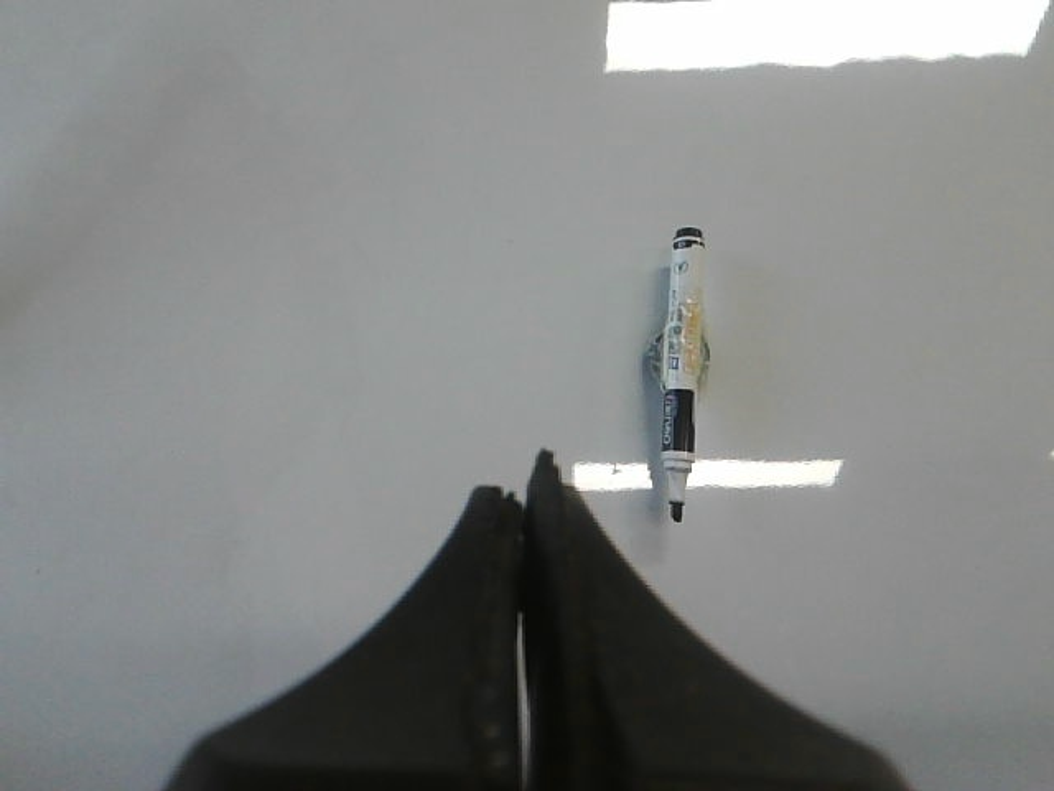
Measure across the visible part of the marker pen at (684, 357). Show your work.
Actual span ≈ 13.5 cm
Edge pixels: (673, 519), (693, 228)
Span in pixels = √((693 - 673)² + (519 - 228)²) = 292 px
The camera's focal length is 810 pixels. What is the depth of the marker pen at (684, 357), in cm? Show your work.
Depth = focal length · actual span / span in pixels = 810 · 13.5 / 292 = 37.4 cm
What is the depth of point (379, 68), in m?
0.420
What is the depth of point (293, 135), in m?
0.411
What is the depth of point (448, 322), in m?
0.391
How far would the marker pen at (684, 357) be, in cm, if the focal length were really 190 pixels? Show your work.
Depth = focal length · actual span / span in pixels = 190 · 13.5 / 292 = 8.8 cm
